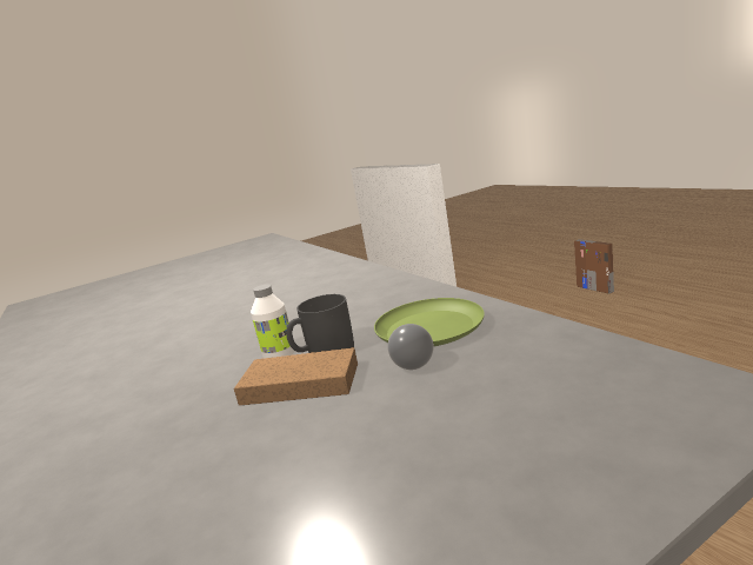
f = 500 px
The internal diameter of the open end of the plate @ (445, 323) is 0.184 meters.
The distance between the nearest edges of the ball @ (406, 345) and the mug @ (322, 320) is 0.099 meters.
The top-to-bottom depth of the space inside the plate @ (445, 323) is 0.017 meters.
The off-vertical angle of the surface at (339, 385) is 0°.
